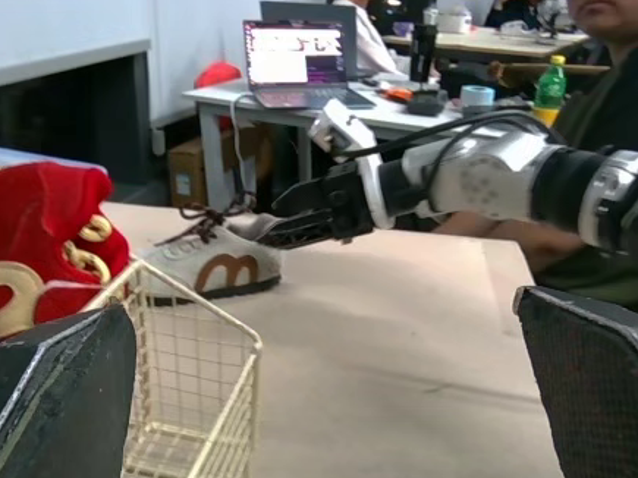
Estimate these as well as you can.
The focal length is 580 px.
pixel (465, 418) or pixel (338, 343) farther away: Pixel (338, 343)
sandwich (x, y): No sandwich visible
pixel of the open laptop: (295, 54)
distant one of pixel (405, 464), pixel (167, 247): Pixel (167, 247)
